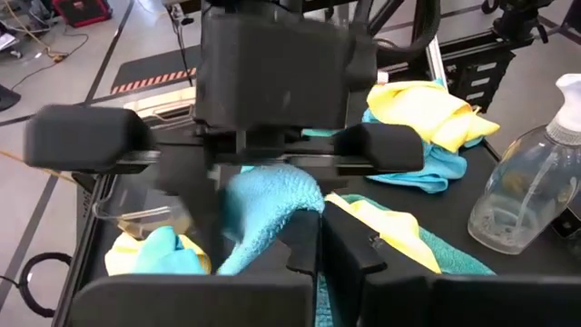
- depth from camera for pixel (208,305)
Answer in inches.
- Roughly 1.4 inches.
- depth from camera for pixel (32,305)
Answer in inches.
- Roughly 45.4 inches.
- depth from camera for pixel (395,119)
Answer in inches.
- Roughly 20.4 inches.
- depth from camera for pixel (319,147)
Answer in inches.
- Roughly 6.3 inches.
